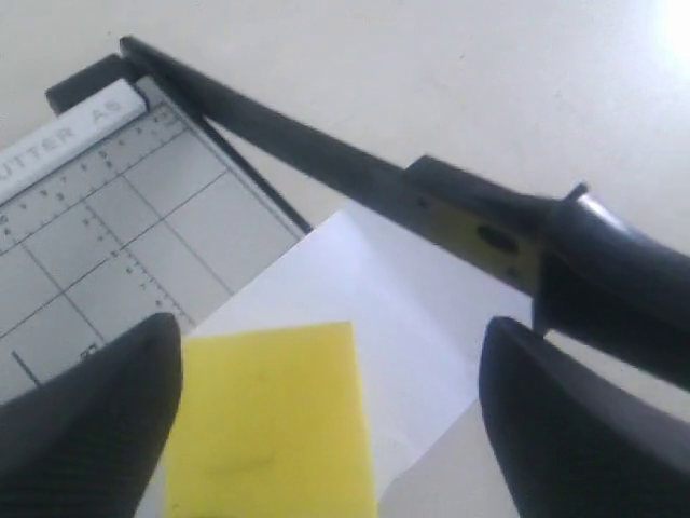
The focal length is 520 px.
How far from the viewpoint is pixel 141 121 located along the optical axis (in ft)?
0.845

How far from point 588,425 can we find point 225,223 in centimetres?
19.1

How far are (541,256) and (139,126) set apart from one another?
0.202 meters

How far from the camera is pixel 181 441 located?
0.152 m

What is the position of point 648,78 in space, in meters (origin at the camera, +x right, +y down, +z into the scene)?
(0.217, -0.110, 0.367)

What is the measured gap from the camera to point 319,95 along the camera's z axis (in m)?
0.324

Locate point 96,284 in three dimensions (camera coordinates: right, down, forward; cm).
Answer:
(-10.4, 2.1, 22.6)

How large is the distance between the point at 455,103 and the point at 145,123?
19.1cm

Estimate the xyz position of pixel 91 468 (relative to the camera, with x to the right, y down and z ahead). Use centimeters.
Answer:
(-3.6, 3.4, 7.7)

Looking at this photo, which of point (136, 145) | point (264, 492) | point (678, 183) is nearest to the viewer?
point (264, 492)

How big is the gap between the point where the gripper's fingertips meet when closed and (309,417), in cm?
4.7

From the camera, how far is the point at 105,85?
0.845 ft

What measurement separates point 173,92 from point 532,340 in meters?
0.221

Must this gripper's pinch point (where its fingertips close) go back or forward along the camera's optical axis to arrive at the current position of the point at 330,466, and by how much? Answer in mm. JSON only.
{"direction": "forward", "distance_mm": 33}

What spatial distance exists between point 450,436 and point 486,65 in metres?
0.237

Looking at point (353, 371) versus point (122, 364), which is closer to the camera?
point (122, 364)

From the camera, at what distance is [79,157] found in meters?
0.246

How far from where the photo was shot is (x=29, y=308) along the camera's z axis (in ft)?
0.717

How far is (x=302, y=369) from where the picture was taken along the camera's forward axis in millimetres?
164

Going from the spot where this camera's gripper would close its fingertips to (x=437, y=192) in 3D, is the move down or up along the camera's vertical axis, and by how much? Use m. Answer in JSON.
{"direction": "up", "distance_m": 0.042}

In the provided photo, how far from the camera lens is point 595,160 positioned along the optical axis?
0.334 metres

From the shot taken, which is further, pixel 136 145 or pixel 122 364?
pixel 136 145

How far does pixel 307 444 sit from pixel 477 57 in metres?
0.287

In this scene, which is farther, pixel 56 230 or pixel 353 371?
pixel 56 230

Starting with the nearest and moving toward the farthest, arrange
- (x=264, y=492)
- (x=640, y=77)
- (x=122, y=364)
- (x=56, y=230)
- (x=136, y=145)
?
(x=122, y=364), (x=264, y=492), (x=56, y=230), (x=136, y=145), (x=640, y=77)

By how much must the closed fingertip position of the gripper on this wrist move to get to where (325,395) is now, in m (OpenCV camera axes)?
(-0.004, 0.021, 0.040)

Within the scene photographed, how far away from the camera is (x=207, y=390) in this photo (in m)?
0.158
